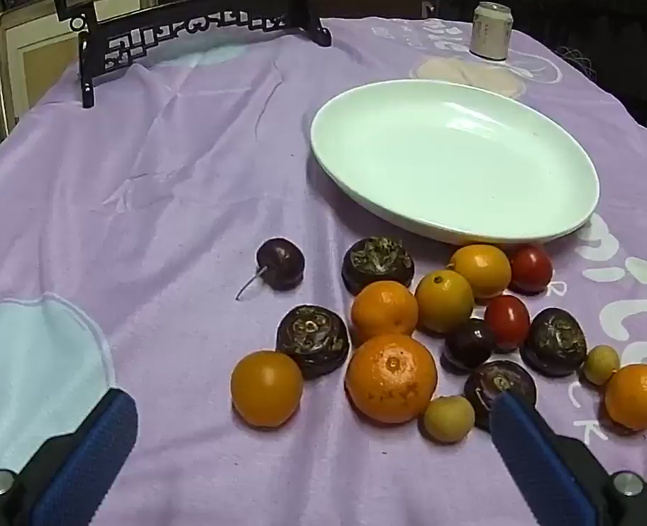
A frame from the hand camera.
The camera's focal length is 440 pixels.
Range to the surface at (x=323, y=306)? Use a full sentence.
The range from the camera to the surface at (x=323, y=306) is 26.7 centimeters.

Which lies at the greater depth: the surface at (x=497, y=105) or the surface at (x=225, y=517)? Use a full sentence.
Measured from the camera, the farther of the surface at (x=497, y=105) and the surface at (x=225, y=517) is the surface at (x=497, y=105).

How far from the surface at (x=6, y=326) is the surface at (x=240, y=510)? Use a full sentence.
The straight-line distance between the surface at (x=240, y=510) and the surface at (x=6, y=326) is 20.2 centimeters.

